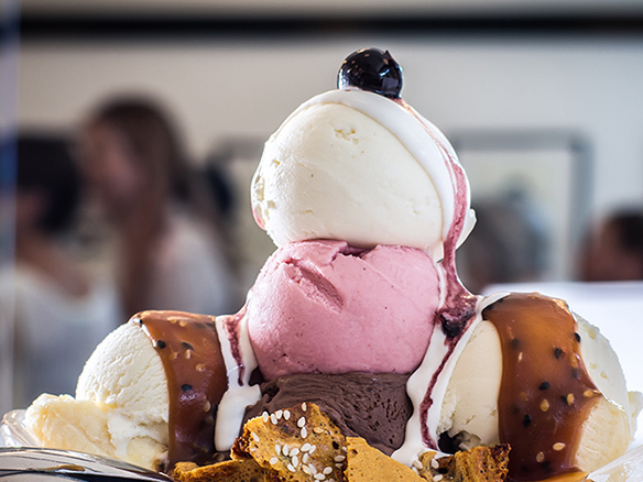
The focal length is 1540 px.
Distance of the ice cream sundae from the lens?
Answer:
458mm
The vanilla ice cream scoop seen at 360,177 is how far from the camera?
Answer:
459mm
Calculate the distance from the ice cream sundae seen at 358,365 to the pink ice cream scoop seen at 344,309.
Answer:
17mm
